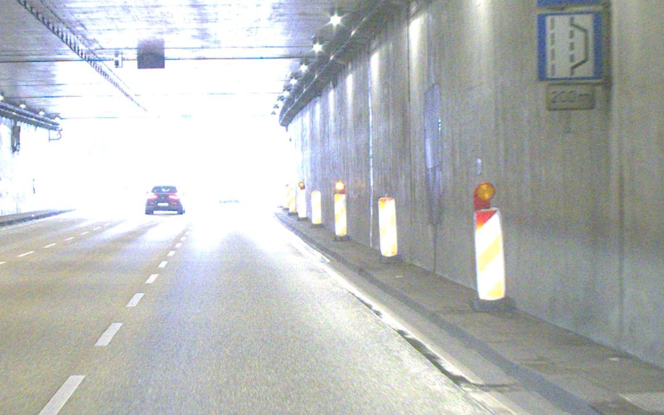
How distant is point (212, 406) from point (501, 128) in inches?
448

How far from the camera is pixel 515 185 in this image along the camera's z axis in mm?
23438

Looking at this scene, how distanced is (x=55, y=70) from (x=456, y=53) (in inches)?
1325

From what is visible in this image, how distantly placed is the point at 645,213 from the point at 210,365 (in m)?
3.93

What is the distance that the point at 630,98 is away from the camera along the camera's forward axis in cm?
1649

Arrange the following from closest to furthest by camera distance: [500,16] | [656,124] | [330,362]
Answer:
[656,124], [330,362], [500,16]

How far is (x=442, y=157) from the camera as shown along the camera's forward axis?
32.3 metres

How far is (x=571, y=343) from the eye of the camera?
1771 centimetres

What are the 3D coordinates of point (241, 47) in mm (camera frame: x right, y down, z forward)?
(-2399, -4198, 52062)

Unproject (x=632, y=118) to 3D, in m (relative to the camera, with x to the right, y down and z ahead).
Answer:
(2.49, -0.73, 16.51)

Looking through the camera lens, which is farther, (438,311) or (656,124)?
(438,311)

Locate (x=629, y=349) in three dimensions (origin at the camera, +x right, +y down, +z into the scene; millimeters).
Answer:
(2488, 1183, 16667)

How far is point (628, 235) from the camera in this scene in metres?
16.6

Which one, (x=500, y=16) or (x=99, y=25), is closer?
(x=500, y=16)

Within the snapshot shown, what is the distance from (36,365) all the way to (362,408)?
410 cm

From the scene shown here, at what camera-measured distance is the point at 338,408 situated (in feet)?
45.5

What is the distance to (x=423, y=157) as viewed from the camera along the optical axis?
3510 cm

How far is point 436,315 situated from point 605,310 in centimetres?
562

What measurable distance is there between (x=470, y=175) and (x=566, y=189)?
8259mm

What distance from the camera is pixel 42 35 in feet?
155

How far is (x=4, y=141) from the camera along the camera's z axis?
251ft

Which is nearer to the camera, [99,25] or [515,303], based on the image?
[515,303]

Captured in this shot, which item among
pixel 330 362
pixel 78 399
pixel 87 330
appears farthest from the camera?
pixel 87 330
